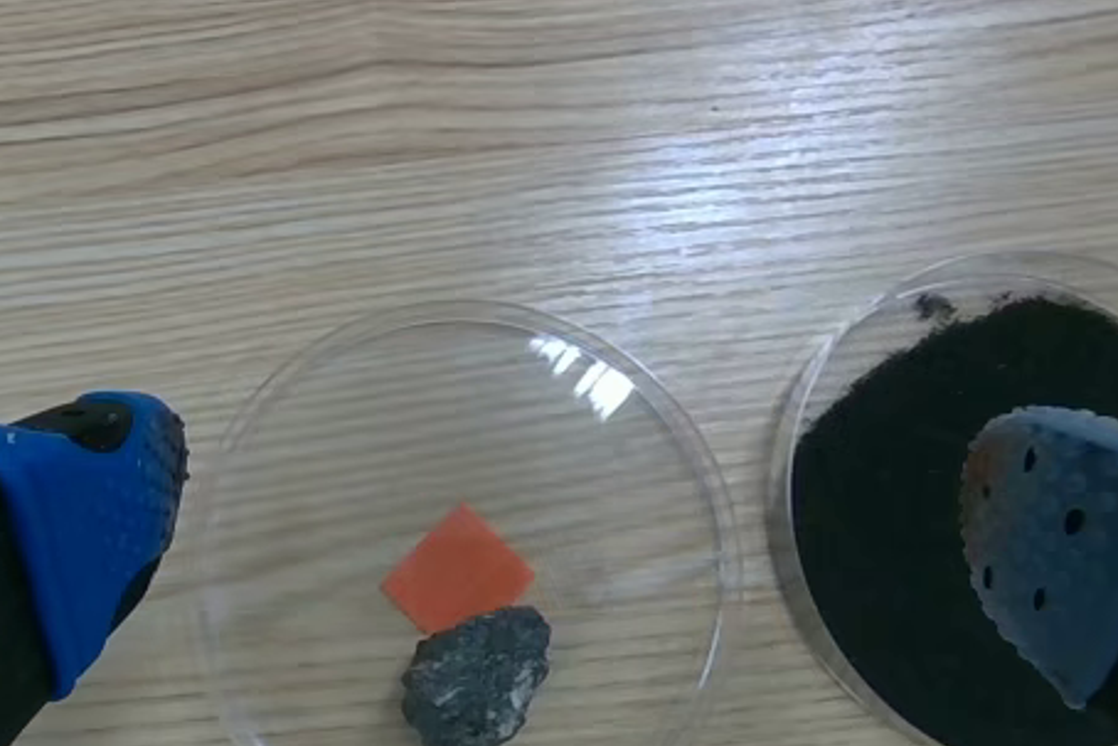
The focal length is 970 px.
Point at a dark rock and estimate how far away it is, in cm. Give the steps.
Pixel: (474, 673)
Edges: (411, 725), (544, 655)
Size in the image = √((544 − 411)² + (725 − 655)²) = 150 px
Physical size ≈ 2.4 cm
Distance = focal length × physical size / size in the image = 970 × 2.4 / 150 = 15.5 cm
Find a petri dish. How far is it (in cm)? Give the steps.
Pixel: (432, 407)
Edges: (195, 581), (737, 581)
Size in the image = 737 − 195 = 542 px
Physical size ≈ 9.5 cm
Distance = focal length × physical size / size in the image = 970 × 9.5 / 542 = 17.0 cm
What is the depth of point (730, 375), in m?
0.177
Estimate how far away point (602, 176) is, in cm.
18.3
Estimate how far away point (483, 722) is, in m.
0.149
